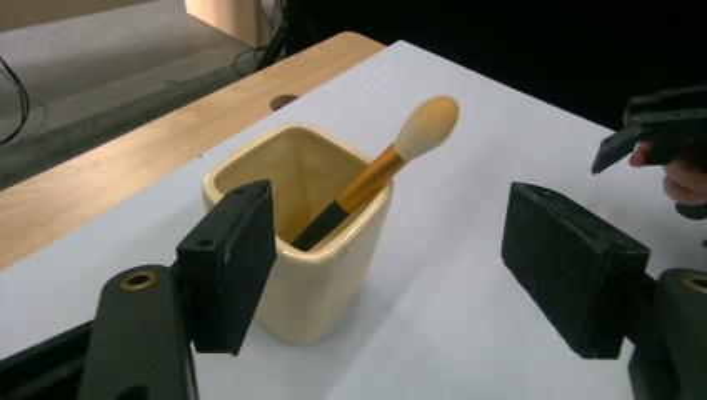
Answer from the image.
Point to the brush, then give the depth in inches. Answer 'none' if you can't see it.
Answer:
(379, 172), 8 in
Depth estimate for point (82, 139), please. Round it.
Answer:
51 in
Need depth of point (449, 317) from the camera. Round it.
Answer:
11 in
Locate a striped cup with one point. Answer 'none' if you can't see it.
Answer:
none
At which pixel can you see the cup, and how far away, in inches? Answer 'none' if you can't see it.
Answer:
(309, 255), 6 in
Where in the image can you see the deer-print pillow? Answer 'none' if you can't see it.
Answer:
none
